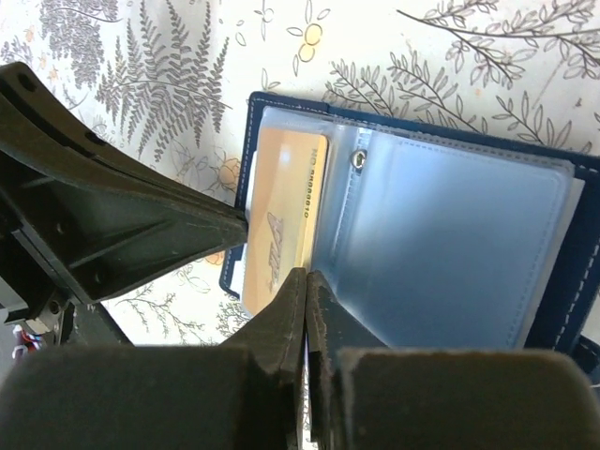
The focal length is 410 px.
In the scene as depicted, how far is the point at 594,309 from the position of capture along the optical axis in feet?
0.379

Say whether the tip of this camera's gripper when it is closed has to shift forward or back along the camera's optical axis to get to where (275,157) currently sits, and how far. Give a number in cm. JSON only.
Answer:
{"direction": "forward", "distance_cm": 2.1}

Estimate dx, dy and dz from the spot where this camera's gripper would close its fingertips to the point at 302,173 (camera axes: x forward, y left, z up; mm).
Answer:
(8, 2, 40)

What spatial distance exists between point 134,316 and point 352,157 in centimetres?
22.3

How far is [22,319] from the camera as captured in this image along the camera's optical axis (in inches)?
6.66

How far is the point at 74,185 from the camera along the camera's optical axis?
0.532 feet

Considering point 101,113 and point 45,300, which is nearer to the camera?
point 45,300

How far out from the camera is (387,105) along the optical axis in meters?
0.156

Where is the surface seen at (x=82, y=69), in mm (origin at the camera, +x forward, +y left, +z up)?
(330, 176, 125)

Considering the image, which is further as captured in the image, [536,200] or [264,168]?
[264,168]

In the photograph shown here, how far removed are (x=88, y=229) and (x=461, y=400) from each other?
0.612 feet

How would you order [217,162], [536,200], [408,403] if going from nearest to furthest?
[408,403] < [536,200] < [217,162]

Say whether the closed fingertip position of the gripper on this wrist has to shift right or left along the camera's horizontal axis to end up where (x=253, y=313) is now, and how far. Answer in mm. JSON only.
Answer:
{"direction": "left", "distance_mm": 24}

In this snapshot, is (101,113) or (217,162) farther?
(101,113)

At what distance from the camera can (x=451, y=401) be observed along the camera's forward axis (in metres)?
0.030

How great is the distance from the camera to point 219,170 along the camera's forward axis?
8.77 inches

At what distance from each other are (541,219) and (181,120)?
20.4 cm

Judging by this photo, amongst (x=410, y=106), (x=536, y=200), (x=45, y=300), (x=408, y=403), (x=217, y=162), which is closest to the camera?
(x=408, y=403)

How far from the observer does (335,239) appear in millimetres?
151

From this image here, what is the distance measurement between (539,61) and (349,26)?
0.247 ft

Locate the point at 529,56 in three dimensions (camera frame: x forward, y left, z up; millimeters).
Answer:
(124, -71, 52)

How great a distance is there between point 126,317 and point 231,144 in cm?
16.8

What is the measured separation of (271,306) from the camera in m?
0.104

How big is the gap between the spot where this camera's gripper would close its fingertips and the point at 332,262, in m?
0.012

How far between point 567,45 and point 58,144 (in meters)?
0.185

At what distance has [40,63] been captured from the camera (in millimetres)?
389

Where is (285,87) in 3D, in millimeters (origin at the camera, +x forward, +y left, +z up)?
(189, 7, 64)
